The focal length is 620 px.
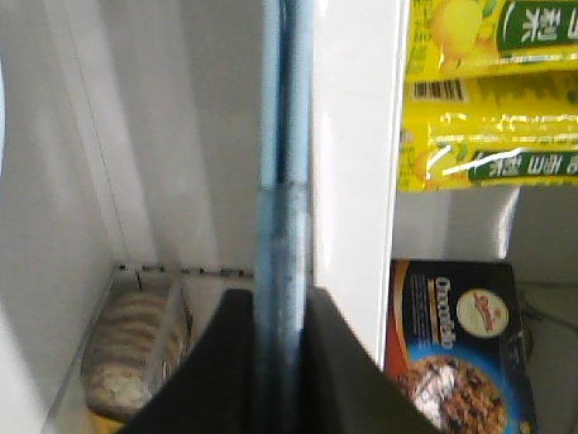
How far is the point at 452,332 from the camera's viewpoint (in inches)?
20.52

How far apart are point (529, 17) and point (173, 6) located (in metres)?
0.35

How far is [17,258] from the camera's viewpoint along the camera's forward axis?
528 mm

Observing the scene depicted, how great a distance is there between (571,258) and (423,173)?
424mm

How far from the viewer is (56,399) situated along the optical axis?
2.035ft

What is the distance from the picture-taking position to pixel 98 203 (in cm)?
69.0

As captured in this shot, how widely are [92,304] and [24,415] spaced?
0.16 m

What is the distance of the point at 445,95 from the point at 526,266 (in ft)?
1.43

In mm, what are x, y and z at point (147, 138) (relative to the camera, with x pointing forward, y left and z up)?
(617, 143, 79)

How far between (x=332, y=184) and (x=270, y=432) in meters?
0.15

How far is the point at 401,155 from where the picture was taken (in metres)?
0.34

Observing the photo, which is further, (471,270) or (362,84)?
(471,270)

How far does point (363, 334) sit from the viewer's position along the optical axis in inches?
11.33

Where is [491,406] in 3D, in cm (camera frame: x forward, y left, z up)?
(48.5, -15.3, -14.3)

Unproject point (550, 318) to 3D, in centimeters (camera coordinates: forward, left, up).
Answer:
(72.8, -30.0, -11.5)

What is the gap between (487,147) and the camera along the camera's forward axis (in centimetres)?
33.3

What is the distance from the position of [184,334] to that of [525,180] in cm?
47.0

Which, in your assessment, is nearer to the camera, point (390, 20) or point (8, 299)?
point (390, 20)

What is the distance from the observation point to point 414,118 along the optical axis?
0.32 meters

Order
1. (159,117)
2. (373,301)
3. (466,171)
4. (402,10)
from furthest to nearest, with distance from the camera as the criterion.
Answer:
(159,117), (466,171), (373,301), (402,10)

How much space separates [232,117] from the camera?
0.58 metres

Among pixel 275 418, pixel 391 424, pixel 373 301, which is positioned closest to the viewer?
pixel 391 424

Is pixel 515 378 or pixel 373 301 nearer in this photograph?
pixel 373 301
